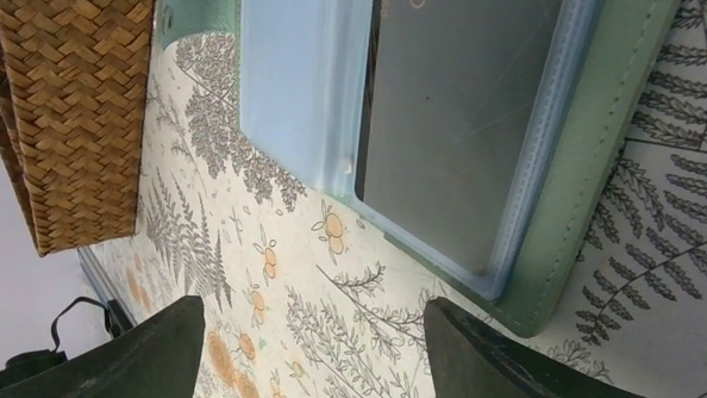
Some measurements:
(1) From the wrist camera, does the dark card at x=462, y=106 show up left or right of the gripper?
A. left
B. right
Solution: B. right
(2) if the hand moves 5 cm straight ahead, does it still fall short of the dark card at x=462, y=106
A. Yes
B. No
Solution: B. No
